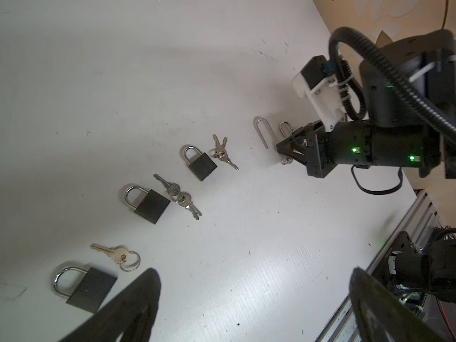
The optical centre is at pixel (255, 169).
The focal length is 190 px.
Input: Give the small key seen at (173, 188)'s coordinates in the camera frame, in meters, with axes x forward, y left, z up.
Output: [0.261, 0.112, -0.022]
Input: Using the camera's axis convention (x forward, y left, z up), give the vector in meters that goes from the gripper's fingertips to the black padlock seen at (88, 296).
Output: [0.095, 0.166, -0.066]
